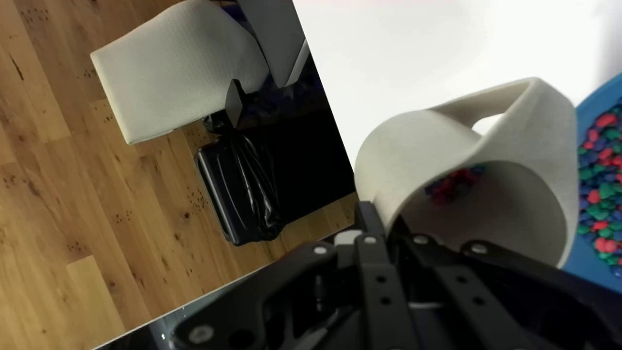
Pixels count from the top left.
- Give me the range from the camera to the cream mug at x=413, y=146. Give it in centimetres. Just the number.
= 15.4
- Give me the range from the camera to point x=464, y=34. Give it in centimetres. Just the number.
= 29.8
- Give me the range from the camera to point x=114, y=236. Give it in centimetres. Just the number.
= 163.4
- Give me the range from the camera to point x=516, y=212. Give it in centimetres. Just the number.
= 17.0
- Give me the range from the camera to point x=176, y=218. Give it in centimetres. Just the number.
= 173.7
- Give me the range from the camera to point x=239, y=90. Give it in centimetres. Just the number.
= 109.5
